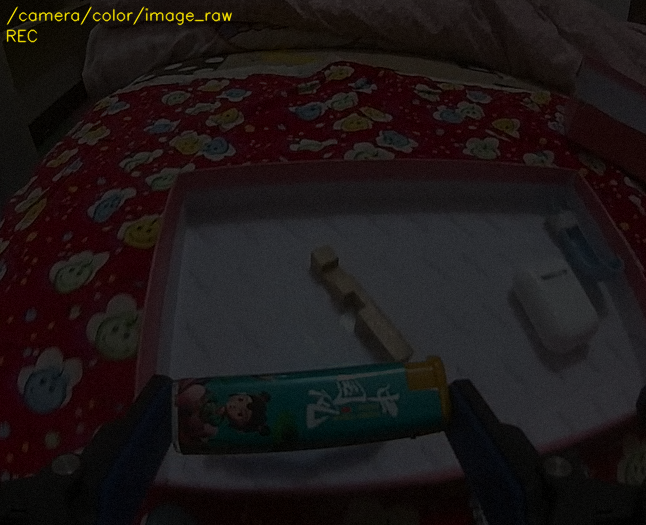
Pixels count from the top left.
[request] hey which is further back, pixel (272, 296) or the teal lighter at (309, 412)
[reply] Pixel (272, 296).
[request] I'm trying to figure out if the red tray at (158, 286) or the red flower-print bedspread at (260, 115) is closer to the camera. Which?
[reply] The red tray.
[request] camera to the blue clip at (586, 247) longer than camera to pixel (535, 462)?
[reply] Yes.
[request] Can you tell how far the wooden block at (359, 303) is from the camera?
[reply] Approx. 20.4 centimetres.
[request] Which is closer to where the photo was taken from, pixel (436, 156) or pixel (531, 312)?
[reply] Pixel (531, 312).
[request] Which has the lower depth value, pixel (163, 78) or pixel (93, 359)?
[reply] Pixel (93, 359).
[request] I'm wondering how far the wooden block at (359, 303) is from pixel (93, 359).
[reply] Approx. 14.2 centimetres.
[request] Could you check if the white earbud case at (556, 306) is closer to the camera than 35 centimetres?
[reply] Yes.
